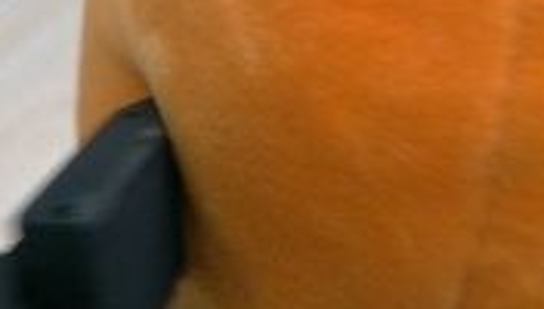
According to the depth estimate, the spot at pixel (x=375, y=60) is 0.07 meters from the camera.
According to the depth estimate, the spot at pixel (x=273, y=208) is 0.08 meters from the camera.
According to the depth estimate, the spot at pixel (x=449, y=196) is 0.07 meters from the camera.
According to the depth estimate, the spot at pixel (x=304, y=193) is 0.07 meters from the camera.
